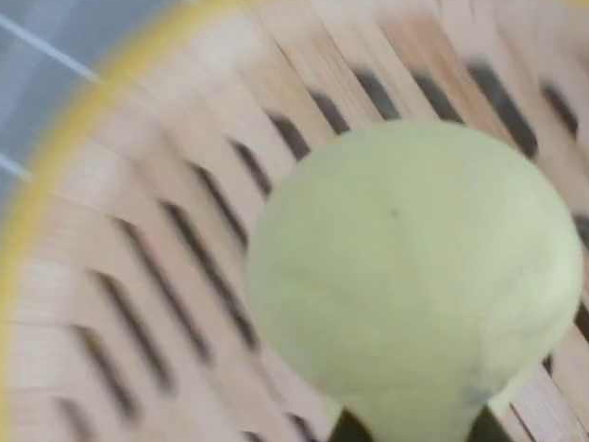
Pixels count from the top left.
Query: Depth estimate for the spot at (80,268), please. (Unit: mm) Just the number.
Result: 271
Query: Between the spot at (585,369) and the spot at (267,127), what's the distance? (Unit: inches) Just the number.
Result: 4.6
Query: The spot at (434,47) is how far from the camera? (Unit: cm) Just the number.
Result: 26.1
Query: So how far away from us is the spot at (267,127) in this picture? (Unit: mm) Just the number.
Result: 263
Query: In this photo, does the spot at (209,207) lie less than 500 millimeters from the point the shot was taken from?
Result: Yes.
